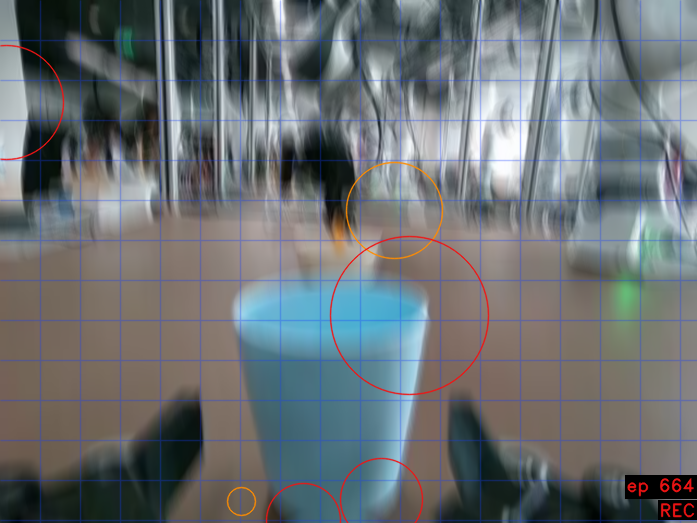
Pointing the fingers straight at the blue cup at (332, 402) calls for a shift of 2 mm right and 5 mm up.
